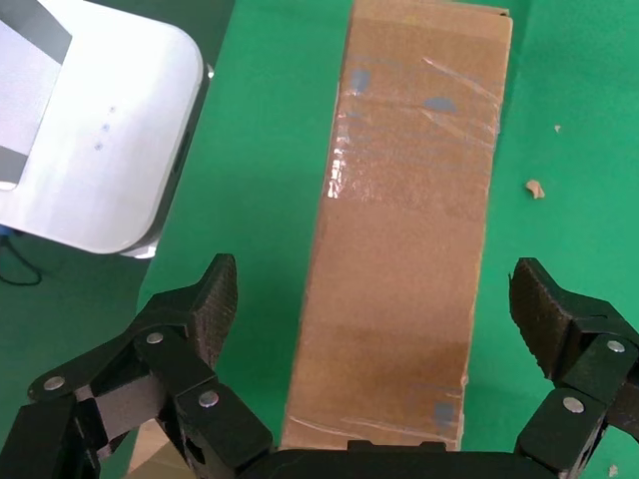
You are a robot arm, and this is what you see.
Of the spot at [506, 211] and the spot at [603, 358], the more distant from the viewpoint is the spot at [506, 211].
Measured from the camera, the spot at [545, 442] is 7.2cm away.
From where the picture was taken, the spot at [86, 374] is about 9.4cm away.
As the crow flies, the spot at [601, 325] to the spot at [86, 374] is 12.2cm.
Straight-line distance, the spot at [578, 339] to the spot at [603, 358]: 1.4cm.
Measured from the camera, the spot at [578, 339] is 10.7cm away.
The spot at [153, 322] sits 11.1cm from the camera.
